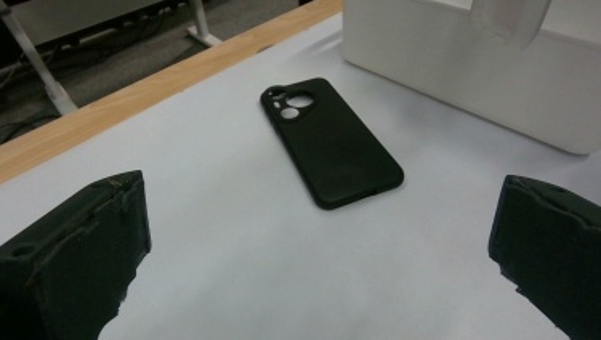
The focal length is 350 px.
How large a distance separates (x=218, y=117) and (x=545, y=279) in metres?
0.319

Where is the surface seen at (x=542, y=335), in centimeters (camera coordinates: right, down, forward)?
(14.1, 9.7, 20.6)

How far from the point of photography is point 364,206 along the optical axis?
0.896 feet

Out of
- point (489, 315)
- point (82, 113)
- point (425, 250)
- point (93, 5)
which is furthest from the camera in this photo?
point (93, 5)

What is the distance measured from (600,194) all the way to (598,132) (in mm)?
48

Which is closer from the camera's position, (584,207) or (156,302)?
(584,207)

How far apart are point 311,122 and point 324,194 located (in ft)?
0.287

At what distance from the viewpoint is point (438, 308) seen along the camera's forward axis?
21.7 centimetres

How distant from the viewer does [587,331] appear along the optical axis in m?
0.069

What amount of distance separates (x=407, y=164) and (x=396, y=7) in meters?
0.149

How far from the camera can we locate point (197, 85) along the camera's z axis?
39.8cm

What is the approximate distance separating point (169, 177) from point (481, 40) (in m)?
0.288

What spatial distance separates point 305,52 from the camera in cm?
44.0

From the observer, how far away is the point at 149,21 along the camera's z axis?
2.031 meters

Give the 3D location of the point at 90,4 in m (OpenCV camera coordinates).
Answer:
(-0.873, -0.689, 1.410)

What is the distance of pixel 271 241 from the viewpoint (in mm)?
253

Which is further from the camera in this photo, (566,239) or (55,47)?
(55,47)

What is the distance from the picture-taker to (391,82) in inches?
15.21

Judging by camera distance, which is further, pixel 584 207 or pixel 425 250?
pixel 425 250

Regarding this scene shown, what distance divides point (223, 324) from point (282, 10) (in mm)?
2156

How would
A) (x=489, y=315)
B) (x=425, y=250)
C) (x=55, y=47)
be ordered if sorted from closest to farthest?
1. (x=489, y=315)
2. (x=425, y=250)
3. (x=55, y=47)

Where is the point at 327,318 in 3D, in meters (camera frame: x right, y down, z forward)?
(0.017, 0.092, 0.215)

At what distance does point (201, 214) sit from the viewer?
0.893 feet
